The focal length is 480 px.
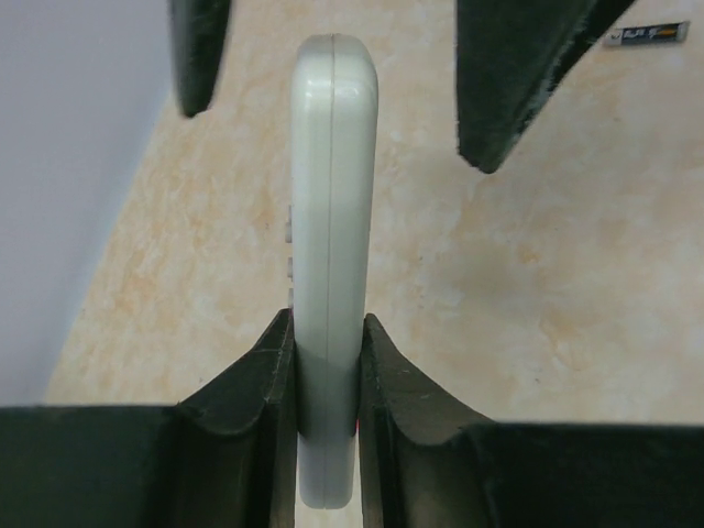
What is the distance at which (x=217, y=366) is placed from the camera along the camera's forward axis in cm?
42.4

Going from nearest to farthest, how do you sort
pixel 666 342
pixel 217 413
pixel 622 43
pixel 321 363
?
pixel 217 413
pixel 321 363
pixel 666 342
pixel 622 43

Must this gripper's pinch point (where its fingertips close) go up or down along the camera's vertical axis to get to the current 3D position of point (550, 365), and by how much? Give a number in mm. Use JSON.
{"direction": "down", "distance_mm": 40}

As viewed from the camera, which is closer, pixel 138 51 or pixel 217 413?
pixel 217 413

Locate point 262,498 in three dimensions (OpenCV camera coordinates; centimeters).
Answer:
(-1.3, 3.5, 6.9)

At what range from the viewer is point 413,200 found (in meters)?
0.361

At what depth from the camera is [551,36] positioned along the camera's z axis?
0.096 meters

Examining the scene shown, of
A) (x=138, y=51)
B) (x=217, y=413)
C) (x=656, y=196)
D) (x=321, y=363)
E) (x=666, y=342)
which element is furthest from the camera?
(x=138, y=51)

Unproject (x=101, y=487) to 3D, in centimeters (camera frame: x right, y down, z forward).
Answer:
(-1.6, 1.5, 3.0)

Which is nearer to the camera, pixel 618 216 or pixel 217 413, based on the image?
pixel 217 413

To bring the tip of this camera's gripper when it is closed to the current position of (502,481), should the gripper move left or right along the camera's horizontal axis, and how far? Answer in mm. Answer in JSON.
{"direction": "right", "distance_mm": 21}

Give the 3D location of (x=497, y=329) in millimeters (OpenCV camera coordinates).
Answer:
(91, 41, 303)

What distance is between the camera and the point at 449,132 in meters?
0.360

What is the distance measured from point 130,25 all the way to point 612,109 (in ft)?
1.788

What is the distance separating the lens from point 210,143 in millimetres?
519

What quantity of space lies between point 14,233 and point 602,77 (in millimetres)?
599

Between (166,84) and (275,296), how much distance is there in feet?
1.260

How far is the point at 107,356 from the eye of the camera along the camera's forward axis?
0.520 m

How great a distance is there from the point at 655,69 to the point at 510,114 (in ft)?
0.809

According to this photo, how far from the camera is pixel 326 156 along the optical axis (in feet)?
0.292

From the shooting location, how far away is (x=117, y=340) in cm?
51.8

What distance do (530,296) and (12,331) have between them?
22.94 inches

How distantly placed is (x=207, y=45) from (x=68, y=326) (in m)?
0.619

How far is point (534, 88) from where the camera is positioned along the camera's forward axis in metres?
0.108

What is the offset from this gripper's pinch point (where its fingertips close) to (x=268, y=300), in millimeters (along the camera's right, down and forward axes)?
(-65, 13, 263)

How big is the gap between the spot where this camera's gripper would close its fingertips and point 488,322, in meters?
0.185

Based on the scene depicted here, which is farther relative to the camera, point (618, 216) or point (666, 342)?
point (618, 216)
